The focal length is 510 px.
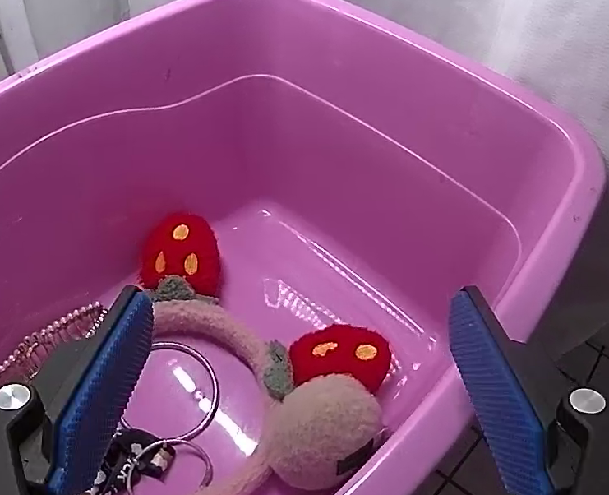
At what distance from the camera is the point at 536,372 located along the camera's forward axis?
0.283 ft

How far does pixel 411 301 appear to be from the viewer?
1.149ft

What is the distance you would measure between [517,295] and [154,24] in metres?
0.23

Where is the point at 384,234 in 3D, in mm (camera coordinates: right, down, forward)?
(53, -8, 335)

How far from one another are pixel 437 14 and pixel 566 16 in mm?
123

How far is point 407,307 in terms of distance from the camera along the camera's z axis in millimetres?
353

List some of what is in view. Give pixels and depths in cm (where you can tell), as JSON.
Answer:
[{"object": "silver bangle", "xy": [188, 394]}, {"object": "pink plastic tub", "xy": [537, 118], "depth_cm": 21.3}]

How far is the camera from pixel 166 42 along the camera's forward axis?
26.9 centimetres

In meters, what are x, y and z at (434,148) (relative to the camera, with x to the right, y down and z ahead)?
(0.072, -0.053, 0.269)

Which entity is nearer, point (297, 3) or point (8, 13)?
point (297, 3)

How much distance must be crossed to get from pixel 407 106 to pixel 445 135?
0.091 feet

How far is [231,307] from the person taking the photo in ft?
1.17

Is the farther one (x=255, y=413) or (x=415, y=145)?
(x=255, y=413)

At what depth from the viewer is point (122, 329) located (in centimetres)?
10.1

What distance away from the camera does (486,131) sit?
239 millimetres

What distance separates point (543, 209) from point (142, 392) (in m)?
0.26

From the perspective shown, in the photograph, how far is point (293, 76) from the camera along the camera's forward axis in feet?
1.03

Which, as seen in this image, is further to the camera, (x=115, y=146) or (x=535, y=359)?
(x=115, y=146)
